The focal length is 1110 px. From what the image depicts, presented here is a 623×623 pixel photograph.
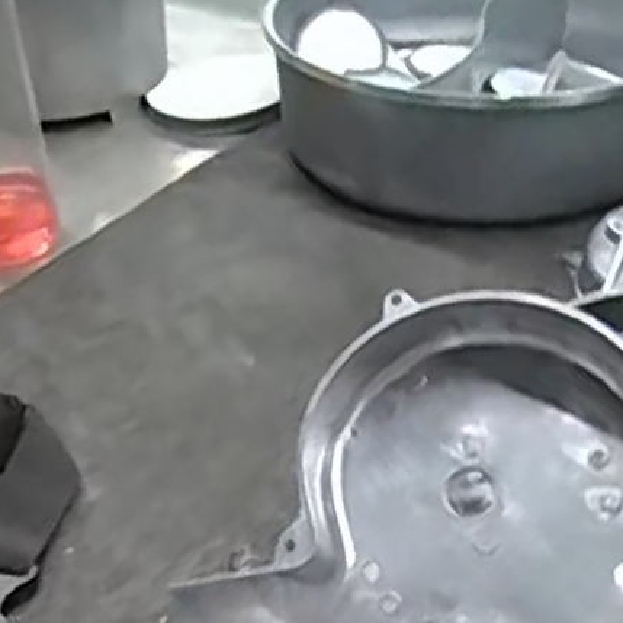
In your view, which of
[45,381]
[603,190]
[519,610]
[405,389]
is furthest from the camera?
[603,190]

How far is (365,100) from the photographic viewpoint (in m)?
0.647

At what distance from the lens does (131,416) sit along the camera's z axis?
1.824 ft

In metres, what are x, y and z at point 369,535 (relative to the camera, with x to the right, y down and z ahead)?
(0.022, 0.086, 0.428)

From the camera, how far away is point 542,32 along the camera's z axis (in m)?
0.851

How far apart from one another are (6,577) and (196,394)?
0.492 ft

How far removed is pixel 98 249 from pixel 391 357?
11.74 inches

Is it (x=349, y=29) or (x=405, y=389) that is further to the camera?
(x=349, y=29)

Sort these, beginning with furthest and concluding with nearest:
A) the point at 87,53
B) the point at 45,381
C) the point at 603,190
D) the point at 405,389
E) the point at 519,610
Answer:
the point at 87,53 > the point at 603,190 > the point at 45,381 > the point at 405,389 > the point at 519,610

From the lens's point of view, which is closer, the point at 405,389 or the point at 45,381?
the point at 405,389

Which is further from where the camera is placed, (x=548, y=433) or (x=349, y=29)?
(x=349, y=29)

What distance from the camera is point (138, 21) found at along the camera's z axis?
822 mm

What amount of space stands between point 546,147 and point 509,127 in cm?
2.6

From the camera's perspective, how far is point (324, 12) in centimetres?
79.8

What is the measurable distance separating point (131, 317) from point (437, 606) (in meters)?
0.286

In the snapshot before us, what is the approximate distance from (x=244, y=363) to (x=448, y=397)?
17.3 cm

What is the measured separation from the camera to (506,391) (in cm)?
43.4

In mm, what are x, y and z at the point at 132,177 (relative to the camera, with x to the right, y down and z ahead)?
(-122, -92, 752)

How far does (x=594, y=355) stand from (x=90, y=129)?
505 millimetres

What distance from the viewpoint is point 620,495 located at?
0.407m

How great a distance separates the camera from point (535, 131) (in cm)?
65.6

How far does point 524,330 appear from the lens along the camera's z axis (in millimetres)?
443

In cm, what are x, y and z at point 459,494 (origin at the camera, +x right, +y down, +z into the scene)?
(5.6, 7.0, 42.4)
